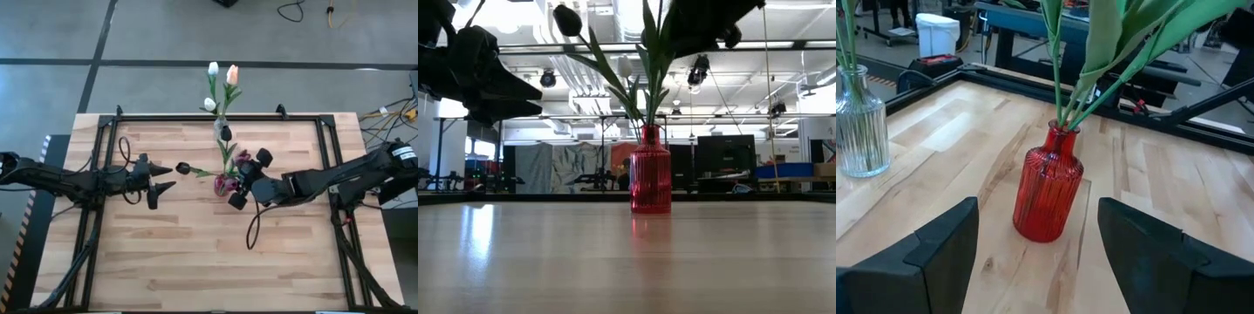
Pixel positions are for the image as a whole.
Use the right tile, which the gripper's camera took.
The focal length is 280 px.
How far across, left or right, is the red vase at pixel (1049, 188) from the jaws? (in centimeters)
Right 2.2 centimeters.
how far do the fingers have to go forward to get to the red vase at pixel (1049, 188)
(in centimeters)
14.4 centimeters.
